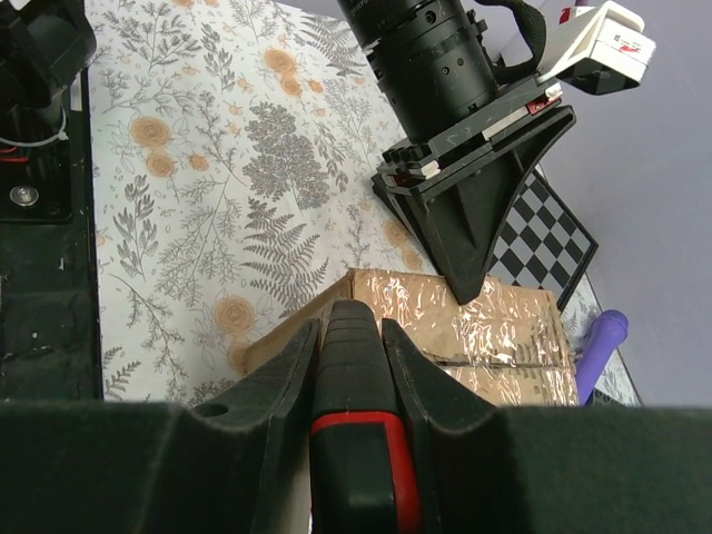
Operator: I need the depth offset of the surface at (484, 16) relative to the surface at (336, 368), please. Answer in a sentence.
Robot: Taking the surface at (336, 368) as the reference, the surface at (484, 16) is farther away by 70.2 cm.
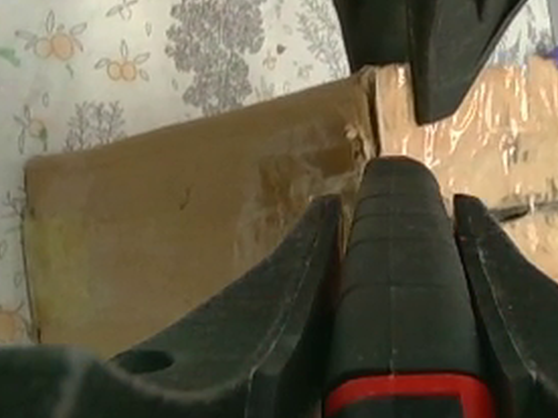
Operator: I need the depth offset of the surface at (241, 69) relative to the surface at (407, 138), please. Answer in a sentence.
Robot: Taking the surface at (407, 138) as the reference, the surface at (241, 69) is farther away by 23.8 cm.
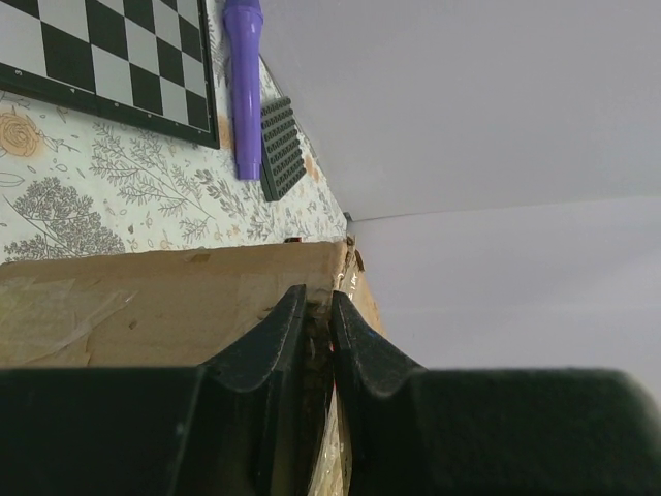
Operator: I need the depth offset of the surface at (532, 265) relative to the surface at (604, 47), please. Answer in a sentence.
Robot: Taking the surface at (604, 47) as the reference, the surface at (532, 265) is farther away by 27.0 cm.
